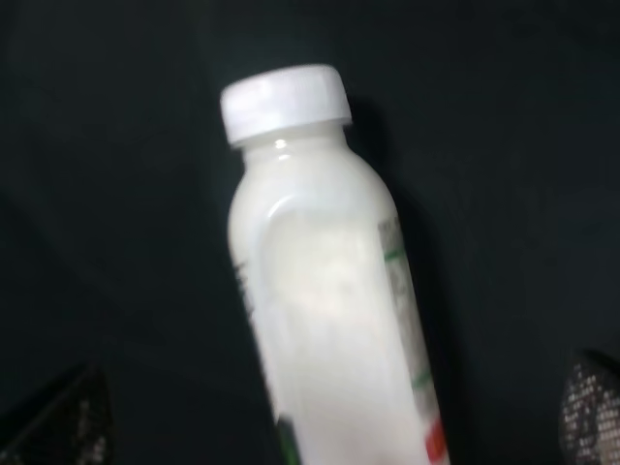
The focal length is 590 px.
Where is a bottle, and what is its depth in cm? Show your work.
Location: (325, 290)
Edges: (243, 294), (406, 257)
Span in the image = sqrt((406 - 243)**2 + (294 - 257)**2) = 167 px
Actual span ~ 4.9 cm
Depth = focal length * actual span / span in the image = 590 * 4.9 / 167 = 17.3 cm
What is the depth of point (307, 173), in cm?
16.1
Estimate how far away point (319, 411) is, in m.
0.170
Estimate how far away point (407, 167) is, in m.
0.199
